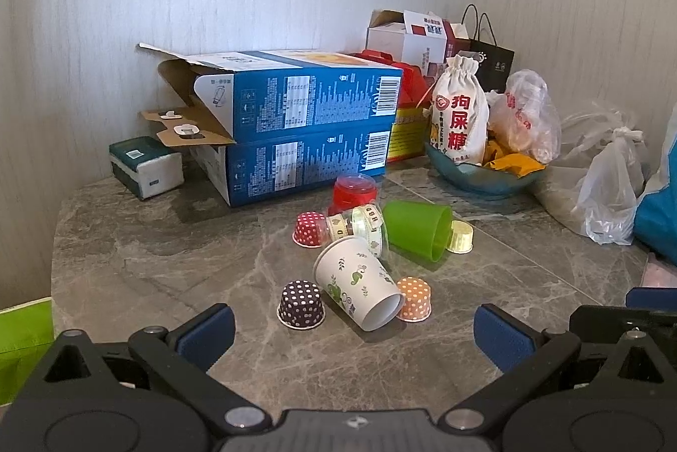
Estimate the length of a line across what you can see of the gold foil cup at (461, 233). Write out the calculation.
Physical size ≈ 4.5 cm
Opposite edges: (458, 253), (464, 222)
Apparent size = √((464 − 458)² + (253 − 222)²) = 32 px
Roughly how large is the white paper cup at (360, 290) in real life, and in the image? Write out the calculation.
Physical size ≈ 9.7 cm
Opposite edges: (329, 245), (384, 324)
Apparent size = √((384 − 329)² + (324 − 245)²) = 96 px
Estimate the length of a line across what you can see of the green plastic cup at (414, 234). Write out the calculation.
Physical size ≈ 6.3 cm
Opposite edges: (412, 253), (419, 203)
Apparent size = √((419 − 412)² + (253 − 203)²) = 50 px
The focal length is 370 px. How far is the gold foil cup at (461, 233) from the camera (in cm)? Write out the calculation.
Depth = focal length × physical size ÷ apparent size = 370 × 4.5 ÷ 32 = 52.0 cm
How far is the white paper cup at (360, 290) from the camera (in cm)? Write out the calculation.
Depth = focal length × physical size ÷ apparent size = 370 × 9.7 ÷ 96 = 37.4 cm
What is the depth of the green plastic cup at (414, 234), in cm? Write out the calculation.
Depth = focal length × physical size ÷ apparent size = 370 × 6.3 ÷ 50 = 46.6 cm
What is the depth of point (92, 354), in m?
0.071
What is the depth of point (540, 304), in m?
0.424
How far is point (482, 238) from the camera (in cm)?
54.2
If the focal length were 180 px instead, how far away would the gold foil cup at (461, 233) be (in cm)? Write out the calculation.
Depth = focal length × physical size ÷ apparent size = 180 × 4.5 ÷ 32 = 25.3 cm
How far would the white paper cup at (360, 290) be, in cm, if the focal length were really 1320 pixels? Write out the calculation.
Depth = focal length × physical size ÷ apparent size = 1320 × 9.7 ÷ 96 = 133.4 cm
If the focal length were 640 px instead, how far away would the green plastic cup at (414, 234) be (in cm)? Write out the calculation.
Depth = focal length × physical size ÷ apparent size = 640 × 6.3 ÷ 50 = 80.6 cm
